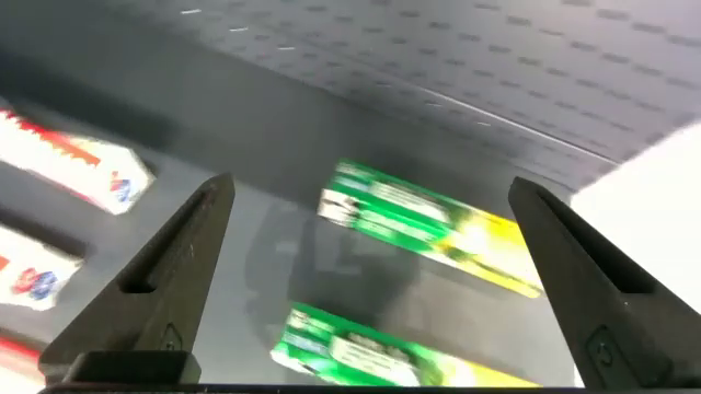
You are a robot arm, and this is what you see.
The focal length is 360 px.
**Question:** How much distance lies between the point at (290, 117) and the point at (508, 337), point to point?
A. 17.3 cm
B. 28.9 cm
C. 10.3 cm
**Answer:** B

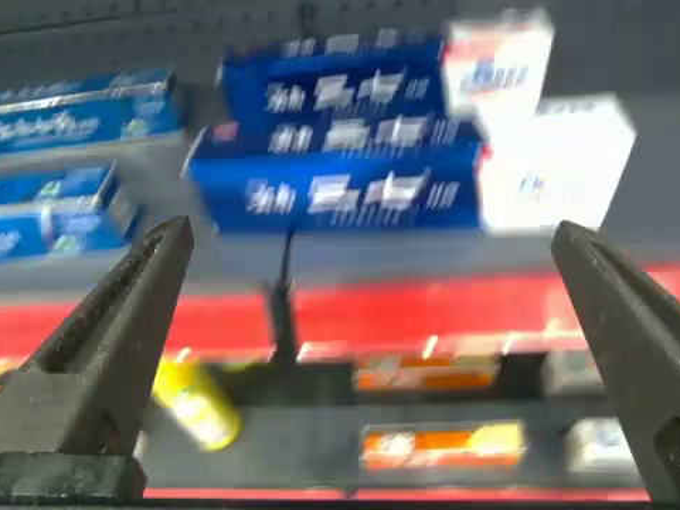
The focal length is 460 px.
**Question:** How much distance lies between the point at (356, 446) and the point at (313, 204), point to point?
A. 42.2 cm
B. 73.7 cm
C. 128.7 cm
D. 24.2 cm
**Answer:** A

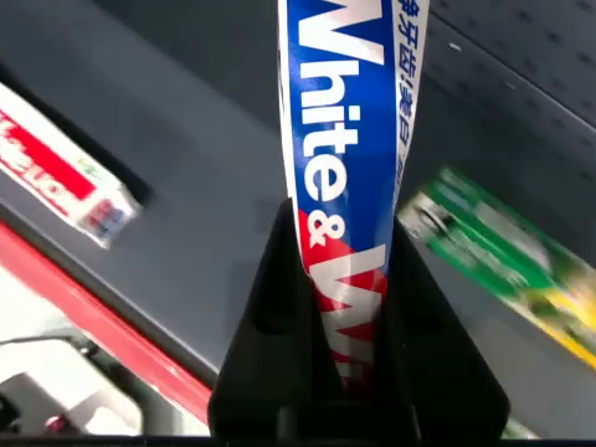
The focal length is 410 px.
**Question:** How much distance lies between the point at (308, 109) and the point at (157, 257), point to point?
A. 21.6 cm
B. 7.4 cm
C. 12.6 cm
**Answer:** A

